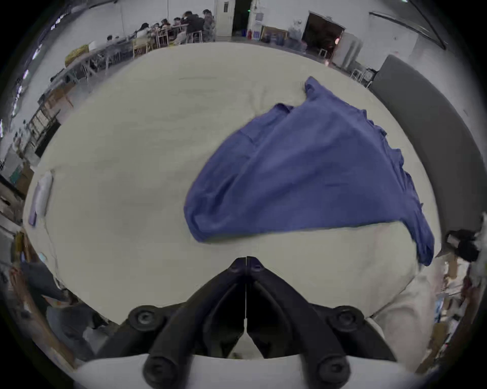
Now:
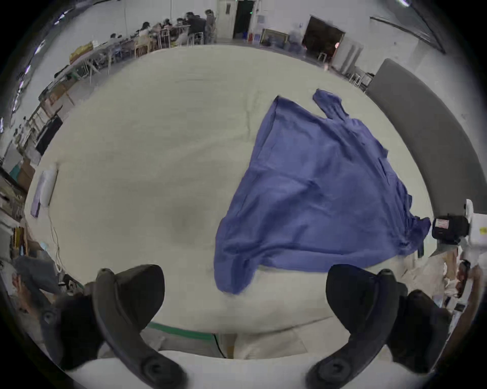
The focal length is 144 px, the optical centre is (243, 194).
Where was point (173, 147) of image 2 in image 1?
[169, 153]
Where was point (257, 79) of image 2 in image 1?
[261, 76]
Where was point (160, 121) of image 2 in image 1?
[155, 123]
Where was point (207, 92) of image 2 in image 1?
[206, 90]
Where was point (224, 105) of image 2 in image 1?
[227, 105]
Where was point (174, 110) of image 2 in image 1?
[170, 111]
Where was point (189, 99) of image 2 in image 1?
[187, 98]
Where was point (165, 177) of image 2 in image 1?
[161, 190]
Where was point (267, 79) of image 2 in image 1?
[271, 76]
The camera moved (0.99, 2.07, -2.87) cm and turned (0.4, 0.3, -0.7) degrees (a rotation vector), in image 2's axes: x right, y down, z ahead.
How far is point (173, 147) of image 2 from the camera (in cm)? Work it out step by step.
Same point in image 1: (169, 153)
Lens distortion: too large to triangulate
Depth by eye ≈ 22.3 cm
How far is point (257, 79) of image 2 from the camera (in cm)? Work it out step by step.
Same point in image 1: (261, 76)
Lens distortion: too large to triangulate
Depth by eye ≈ 38.9 cm
